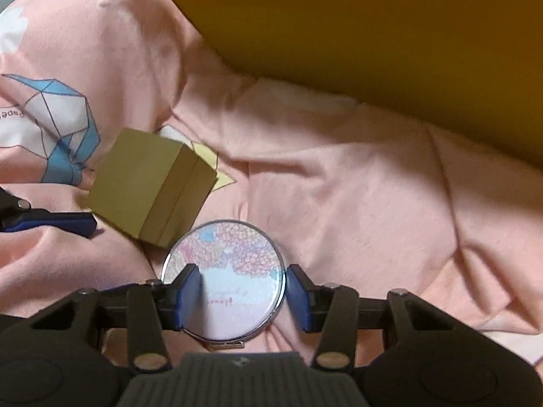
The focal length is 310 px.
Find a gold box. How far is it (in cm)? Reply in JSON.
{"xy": [152, 188], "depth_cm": 16.5}
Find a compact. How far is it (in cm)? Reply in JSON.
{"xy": [231, 275], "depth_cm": 15.8}
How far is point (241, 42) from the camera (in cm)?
18.5
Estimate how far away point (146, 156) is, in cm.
17.3
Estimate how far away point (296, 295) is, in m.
0.119
